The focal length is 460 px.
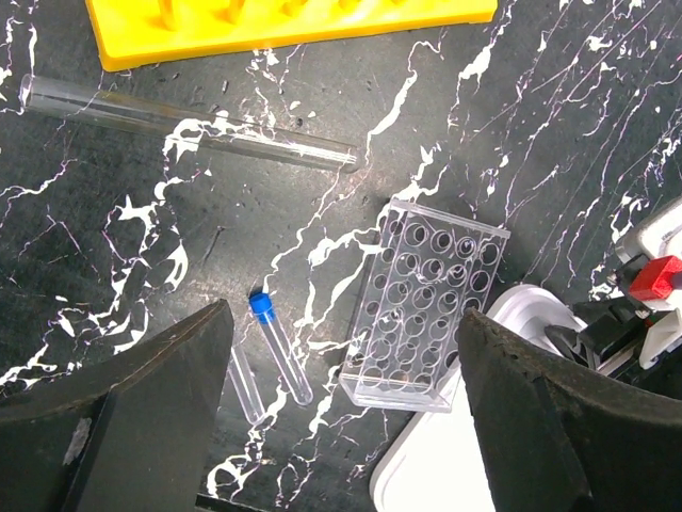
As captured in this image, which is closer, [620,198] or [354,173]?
[354,173]

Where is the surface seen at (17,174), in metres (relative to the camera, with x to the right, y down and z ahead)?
(-0.169, -0.043, 0.242)

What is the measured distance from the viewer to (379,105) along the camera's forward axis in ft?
0.955

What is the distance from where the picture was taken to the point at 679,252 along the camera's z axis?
0.194m

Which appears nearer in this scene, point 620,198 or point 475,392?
point 475,392

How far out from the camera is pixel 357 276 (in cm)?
31.2

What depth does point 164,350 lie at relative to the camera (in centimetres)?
10.2

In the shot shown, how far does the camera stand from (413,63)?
29.2 centimetres

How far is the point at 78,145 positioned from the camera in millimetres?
247

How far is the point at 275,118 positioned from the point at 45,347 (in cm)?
18.7

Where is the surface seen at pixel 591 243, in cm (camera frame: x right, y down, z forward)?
(20.3, -1.0, 36.7)

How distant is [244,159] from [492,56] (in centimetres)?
18.0

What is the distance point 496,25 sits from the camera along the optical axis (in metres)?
0.303

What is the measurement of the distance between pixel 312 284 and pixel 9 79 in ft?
0.644

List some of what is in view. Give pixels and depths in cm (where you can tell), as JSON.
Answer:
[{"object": "well plate", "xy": [427, 304], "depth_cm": 33.1}, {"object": "long bare glass tube", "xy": [188, 122]}]

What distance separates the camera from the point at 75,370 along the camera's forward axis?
0.888 feet

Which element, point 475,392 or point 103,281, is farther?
point 103,281

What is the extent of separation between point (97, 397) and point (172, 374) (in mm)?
26
